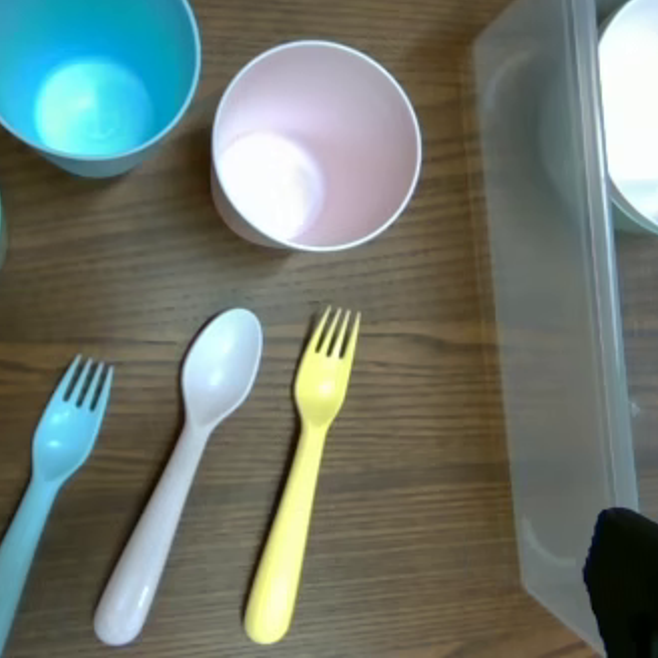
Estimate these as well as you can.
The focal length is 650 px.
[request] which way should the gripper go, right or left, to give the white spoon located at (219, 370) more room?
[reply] right
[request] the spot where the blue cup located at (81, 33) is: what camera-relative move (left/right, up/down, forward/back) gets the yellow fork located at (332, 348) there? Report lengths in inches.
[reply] left 4.3; up 5.3; back 1.9
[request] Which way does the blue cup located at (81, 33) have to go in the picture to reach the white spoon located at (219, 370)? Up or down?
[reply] down
